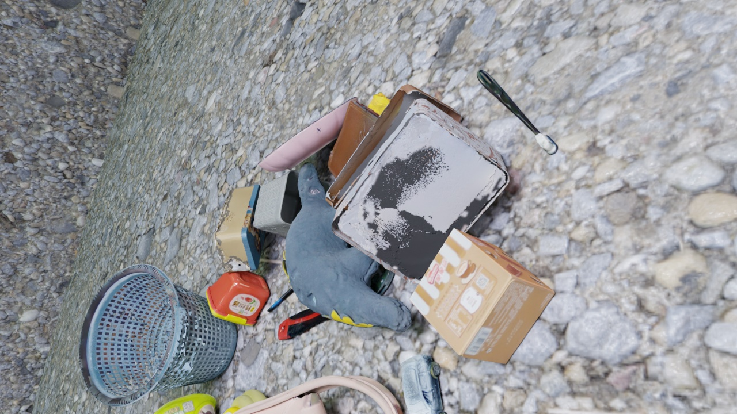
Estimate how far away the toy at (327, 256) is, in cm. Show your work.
Endpoints: (298, 172), (405, 330)
Actual size ≈ 26.4 cm
Size in pixels = √((405 - 298)² + (330 - 172)²) = 191 px
Focal length ≈ 530 px
Distance = focal length · actual size / size in pixels = 530 · 26.4 / 191 = 73.3 cm
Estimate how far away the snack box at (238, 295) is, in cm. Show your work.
Endpoints: (205, 294), (270, 294)
Actual size ≈ 11.4 cm
Size in pixels = 270 - 205 = 65 px
Distance = focal length · actual size / size in pixels = 530 · 11.4 / 65 = 93.0 cm
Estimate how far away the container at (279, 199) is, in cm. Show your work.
Endpoints: (283, 174), (283, 236)
Actual size ≈ 10.4 cm
Size in pixels = 236 - 174 = 62 px
Distance = focal length · actual size / size in pixels = 530 · 10.4 / 62 = 88.9 cm
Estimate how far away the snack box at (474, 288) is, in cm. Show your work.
Endpoints: (429, 266), (527, 334)
Actual size ≈ 12.2 cm
Size in pixels = √((527 - 429)² + (334 - 266)²) = 119 px
Distance = focal length · actual size / size in pixels = 530 · 12.2 / 119 = 54.3 cm
